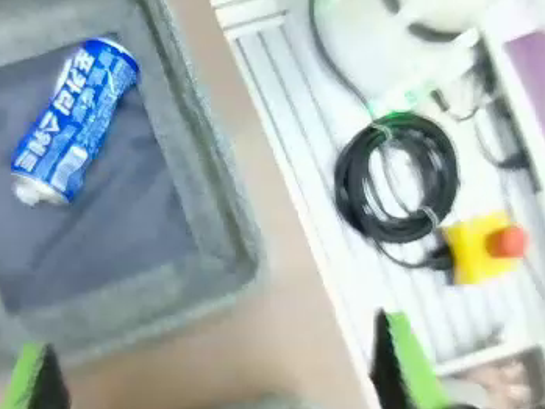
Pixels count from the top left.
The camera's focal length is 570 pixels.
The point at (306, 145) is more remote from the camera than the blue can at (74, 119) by 24.7 cm.
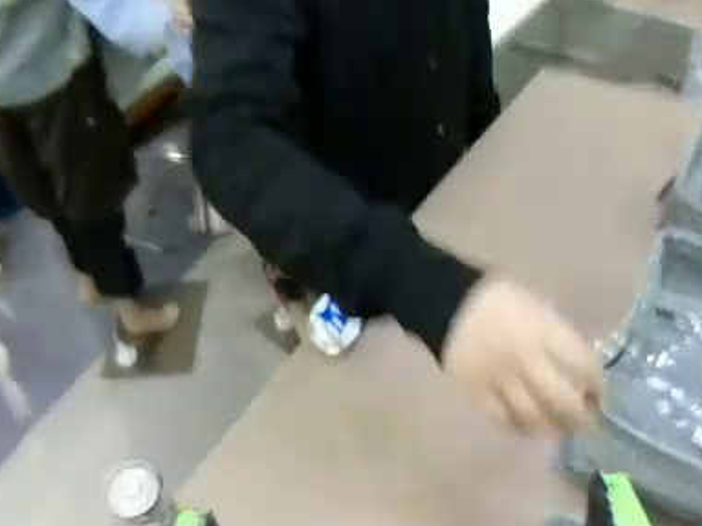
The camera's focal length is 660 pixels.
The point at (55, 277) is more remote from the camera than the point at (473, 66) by 125.0 cm.
